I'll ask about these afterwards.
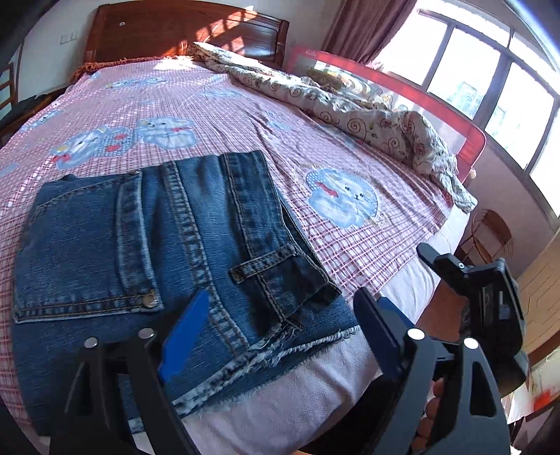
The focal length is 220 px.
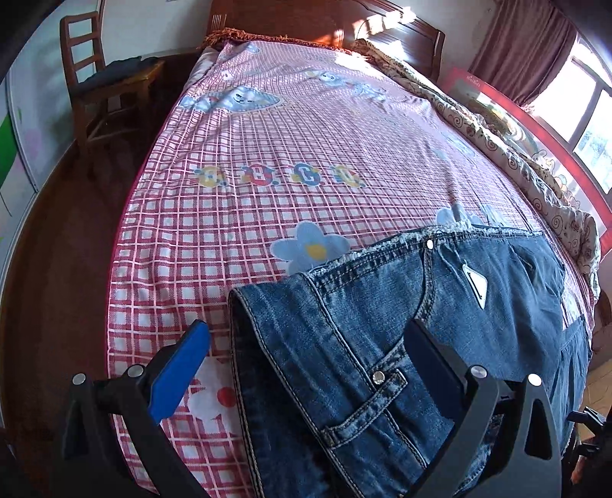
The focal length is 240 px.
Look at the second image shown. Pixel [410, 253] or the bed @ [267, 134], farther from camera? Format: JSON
{"value": "bed @ [267, 134]"}
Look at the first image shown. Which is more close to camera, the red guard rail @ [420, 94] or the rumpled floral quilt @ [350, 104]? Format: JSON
{"value": "rumpled floral quilt"}
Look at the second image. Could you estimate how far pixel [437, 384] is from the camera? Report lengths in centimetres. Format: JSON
{"value_cm": 7.2}
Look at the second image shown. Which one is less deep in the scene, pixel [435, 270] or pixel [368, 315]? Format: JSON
{"value": "pixel [368, 315]"}
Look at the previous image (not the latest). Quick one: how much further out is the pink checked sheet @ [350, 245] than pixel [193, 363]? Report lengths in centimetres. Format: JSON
{"value_cm": 15.7}
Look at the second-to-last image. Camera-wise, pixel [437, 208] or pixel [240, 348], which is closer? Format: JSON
{"value": "pixel [240, 348]"}
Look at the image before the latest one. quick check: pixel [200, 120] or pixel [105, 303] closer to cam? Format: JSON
{"value": "pixel [105, 303]"}
